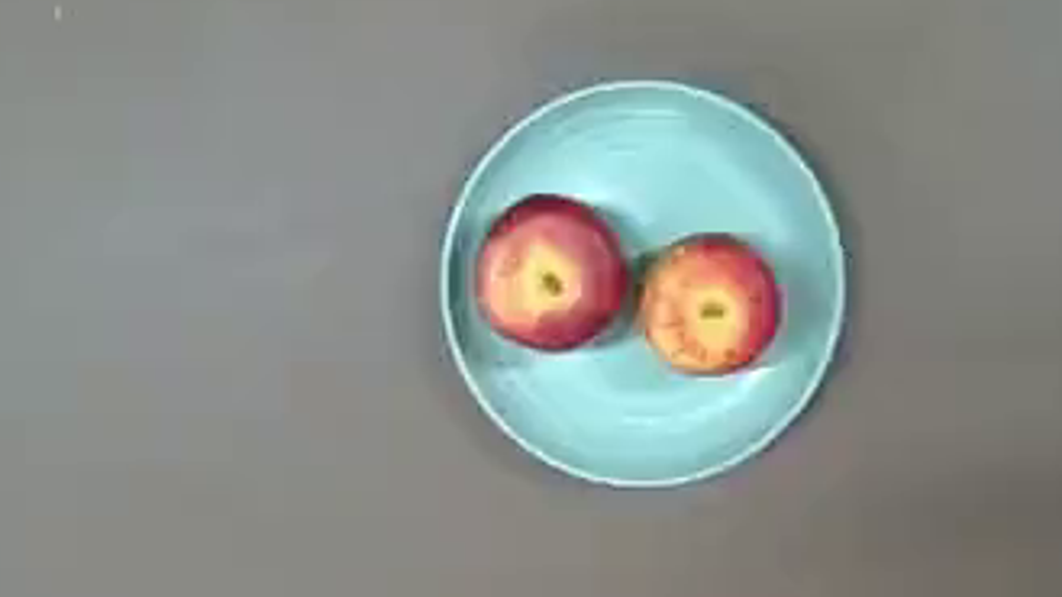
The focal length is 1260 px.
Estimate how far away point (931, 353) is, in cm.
64.9
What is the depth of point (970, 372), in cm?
64.9
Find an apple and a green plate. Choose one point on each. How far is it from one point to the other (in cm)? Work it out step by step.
Apple: pixel (550, 269), depth ≈ 57.3 cm
Green plate: pixel (669, 159), depth ≈ 62.8 cm
Difference across the image ≈ 8.5 cm
Depth difference = 62.8 − 57.3 = 5.5 cm
Distance = √(difference across the image² + depth difference²) = √(8.5² + 5.5²) = 10.1 cm
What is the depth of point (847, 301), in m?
0.645
